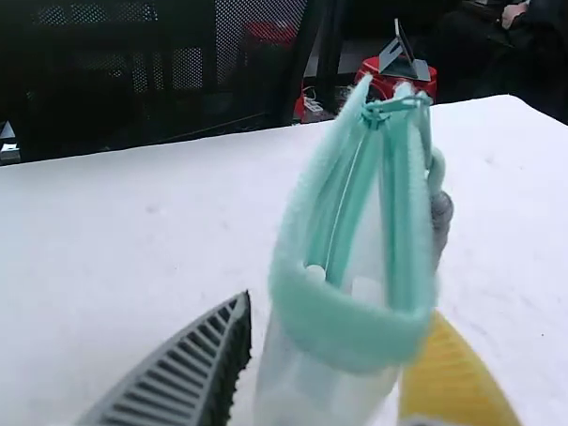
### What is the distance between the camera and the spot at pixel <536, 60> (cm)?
Roughly 144.4cm from the viewpoint.

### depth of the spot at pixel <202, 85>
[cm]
60.5cm or so.

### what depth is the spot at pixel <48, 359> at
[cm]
It's roughly 28.0cm from the lens.

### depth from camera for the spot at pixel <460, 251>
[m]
Maybe 0.399m.

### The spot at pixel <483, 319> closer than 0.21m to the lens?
no

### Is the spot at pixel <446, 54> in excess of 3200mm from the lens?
no

